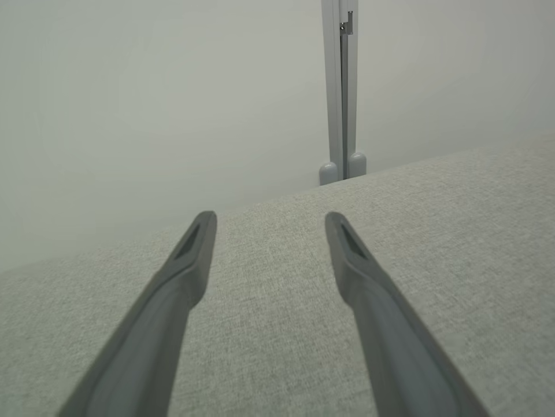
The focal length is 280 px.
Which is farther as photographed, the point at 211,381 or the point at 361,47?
the point at 361,47

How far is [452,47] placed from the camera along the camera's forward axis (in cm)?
50.5

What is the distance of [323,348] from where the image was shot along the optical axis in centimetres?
14.4

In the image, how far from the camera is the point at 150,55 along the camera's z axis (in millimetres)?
401

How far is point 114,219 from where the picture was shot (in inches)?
20.53

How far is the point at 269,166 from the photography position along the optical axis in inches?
21.09

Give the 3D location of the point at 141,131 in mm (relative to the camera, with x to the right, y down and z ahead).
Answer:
(-219, -125, 453)

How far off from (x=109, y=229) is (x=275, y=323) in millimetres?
486

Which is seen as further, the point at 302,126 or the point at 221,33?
the point at 302,126

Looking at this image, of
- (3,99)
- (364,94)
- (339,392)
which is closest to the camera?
(339,392)

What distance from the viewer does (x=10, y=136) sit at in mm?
414

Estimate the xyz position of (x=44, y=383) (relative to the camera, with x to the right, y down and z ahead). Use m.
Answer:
(-0.133, 0.100, 0.158)

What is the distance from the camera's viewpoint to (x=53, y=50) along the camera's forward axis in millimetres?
372

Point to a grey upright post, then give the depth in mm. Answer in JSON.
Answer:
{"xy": [340, 87], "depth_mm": 499}

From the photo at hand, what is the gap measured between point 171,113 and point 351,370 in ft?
1.45

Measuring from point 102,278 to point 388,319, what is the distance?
248 millimetres

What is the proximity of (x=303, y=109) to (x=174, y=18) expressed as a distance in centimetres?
24.0

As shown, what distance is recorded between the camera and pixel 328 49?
1.494 feet
